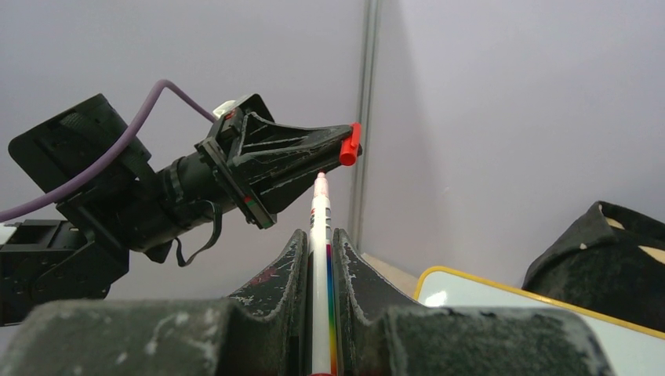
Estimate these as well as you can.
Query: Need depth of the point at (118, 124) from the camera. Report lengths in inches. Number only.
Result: 10.1
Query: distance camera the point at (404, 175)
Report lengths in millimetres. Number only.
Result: 891
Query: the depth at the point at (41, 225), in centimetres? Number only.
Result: 26.6
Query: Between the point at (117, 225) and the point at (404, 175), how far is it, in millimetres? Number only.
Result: 720
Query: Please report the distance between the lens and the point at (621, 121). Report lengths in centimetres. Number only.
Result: 57.5
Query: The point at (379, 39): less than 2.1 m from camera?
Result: yes
